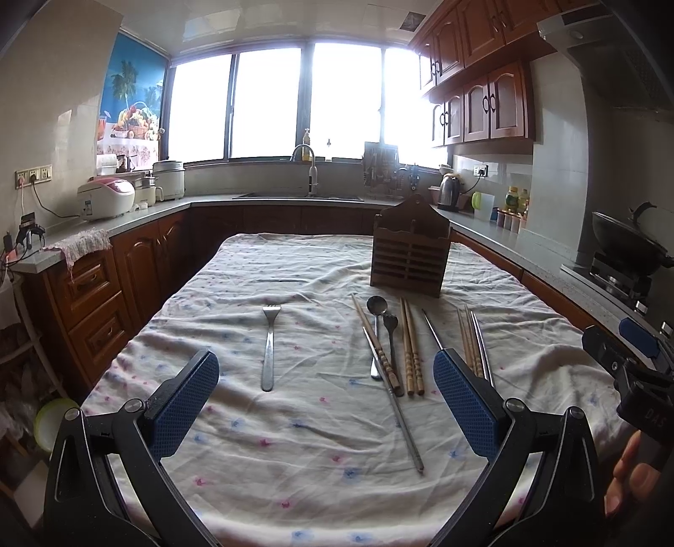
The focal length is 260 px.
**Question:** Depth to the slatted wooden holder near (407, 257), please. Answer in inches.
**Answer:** 18.3 in

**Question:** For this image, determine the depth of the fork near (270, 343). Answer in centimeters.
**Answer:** 32.0 cm

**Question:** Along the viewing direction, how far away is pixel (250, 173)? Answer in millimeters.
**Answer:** 1899 mm

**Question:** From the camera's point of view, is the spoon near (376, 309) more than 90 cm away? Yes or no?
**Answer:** no

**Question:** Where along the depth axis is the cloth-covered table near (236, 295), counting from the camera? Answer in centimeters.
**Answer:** 43.9 cm

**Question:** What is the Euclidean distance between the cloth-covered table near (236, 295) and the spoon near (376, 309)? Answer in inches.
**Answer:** 9.5 in

